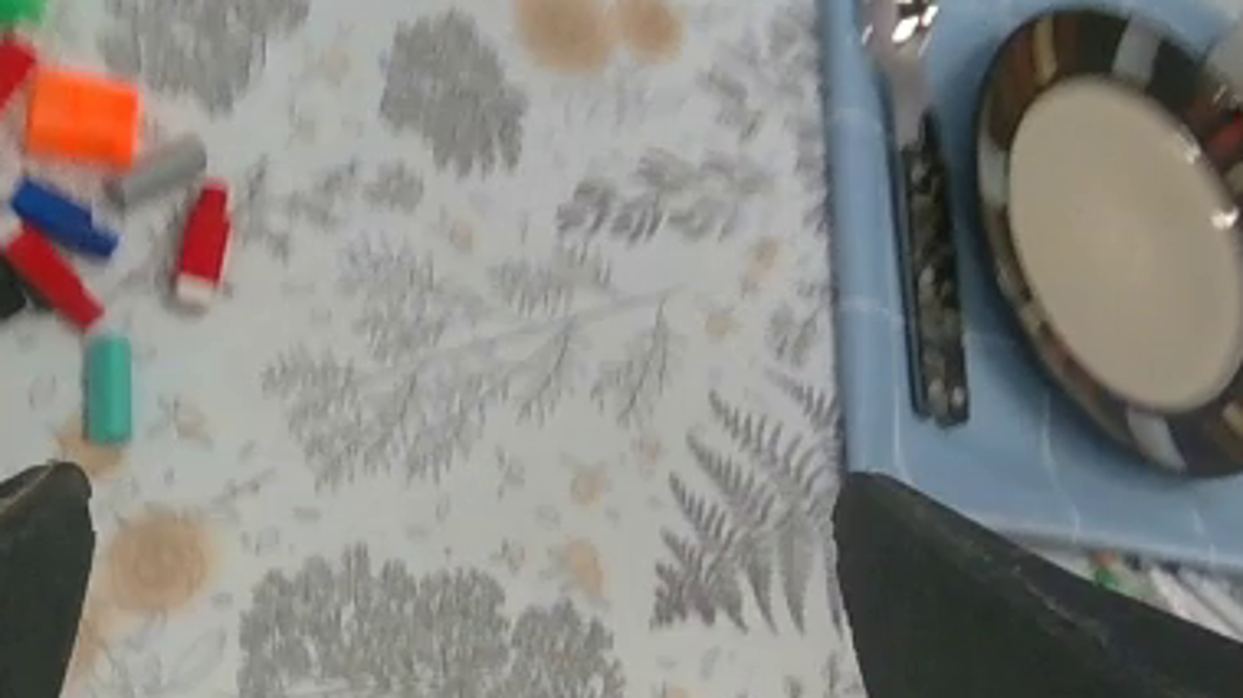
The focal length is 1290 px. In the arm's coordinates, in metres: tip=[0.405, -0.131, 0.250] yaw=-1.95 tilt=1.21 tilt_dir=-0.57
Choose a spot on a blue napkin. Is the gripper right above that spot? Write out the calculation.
Blue napkin: at (1028, 466)
Where the gripper would land: (75, 632)
Offset right in the picture ≈ 0.370 m
Offset up in the picture ≈ 0.080 m
Picture right, in the arm's axes = (cos(yaw), sin(yaw)) = (cos(-1.95), sin(-1.95)) = (-0.370, -0.929)
Picture up, in the arm's axes = (-sin(yaw), cos(yaw)) = (0.929, -0.370)
Move = offset right × picture right + offset up × picture up = 0.370 × (-0.370, -0.929) + 0.080 × (0.929, -0.370) = (-0.063, -0.373) m
Goal = tip + move = (0.405, -0.131) + (-0.063, -0.373) = (0.342, -0.504) m
Distance to move = √((-0.063)² + (-0.373)²) = 0.378 m
Lined up (within 0.02 m)? 0.378 ≥ 0.02, so no
